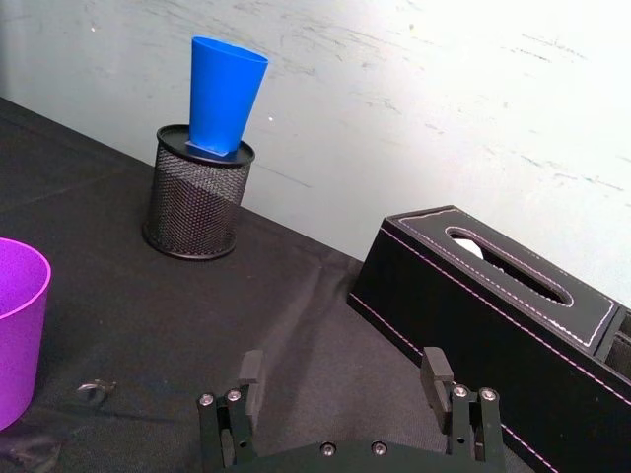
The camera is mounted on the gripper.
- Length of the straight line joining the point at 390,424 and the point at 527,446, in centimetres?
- ~9.8 centimetres
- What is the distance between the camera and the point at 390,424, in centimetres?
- ~26.3 centimetres
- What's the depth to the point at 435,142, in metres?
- ~0.614 metres
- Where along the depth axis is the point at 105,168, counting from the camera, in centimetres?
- ~44.5 centimetres
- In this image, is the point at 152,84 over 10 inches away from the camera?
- yes
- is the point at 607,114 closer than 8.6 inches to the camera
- no
